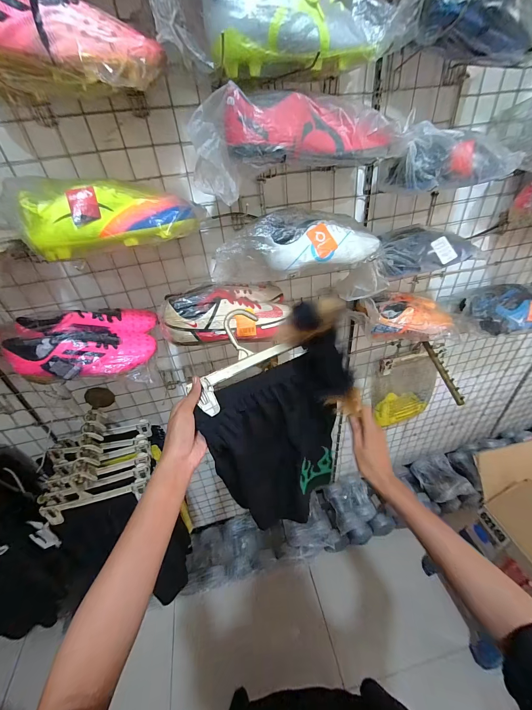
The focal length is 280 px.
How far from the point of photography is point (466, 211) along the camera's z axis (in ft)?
2.469

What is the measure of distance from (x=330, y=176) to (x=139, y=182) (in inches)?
15.78

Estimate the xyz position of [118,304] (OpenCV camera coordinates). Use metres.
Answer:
(-0.351, -0.121, 0.665)

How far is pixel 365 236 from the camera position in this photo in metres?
0.553

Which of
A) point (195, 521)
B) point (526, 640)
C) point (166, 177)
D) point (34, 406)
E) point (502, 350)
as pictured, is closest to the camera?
point (526, 640)

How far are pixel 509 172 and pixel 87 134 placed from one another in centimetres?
77.6

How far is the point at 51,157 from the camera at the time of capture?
1.633 ft

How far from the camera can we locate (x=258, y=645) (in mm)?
1122

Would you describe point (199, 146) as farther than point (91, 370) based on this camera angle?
No

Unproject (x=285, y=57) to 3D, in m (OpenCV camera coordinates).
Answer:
(0.026, -0.395, 0.371)

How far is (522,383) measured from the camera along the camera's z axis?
132.4 cm

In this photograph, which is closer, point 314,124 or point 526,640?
point 526,640

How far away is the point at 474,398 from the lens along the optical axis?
1.302 meters

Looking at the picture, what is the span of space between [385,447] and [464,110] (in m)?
0.755

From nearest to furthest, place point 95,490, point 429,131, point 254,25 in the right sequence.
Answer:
point 254,25, point 429,131, point 95,490

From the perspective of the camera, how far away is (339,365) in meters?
0.474

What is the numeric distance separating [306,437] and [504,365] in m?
1.157

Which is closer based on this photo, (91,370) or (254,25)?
(254,25)

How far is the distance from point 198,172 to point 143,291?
303mm

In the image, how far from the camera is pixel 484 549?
31.96 inches

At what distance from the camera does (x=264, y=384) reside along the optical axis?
44.5 centimetres

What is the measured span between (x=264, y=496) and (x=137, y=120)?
74.1 cm

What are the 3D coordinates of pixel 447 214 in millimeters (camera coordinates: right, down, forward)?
(487, -376, 748)
